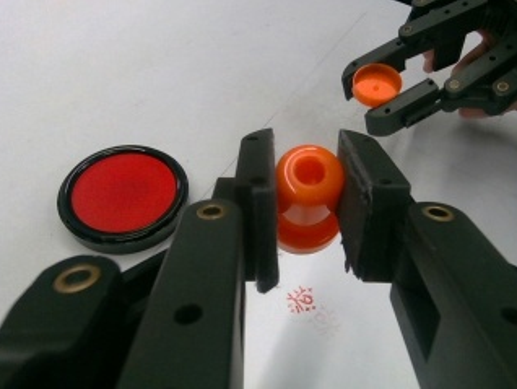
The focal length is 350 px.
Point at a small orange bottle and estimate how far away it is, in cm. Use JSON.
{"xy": [308, 166], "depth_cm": 10.1}
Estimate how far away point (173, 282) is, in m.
0.055
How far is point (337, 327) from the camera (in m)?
0.182
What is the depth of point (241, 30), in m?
0.338
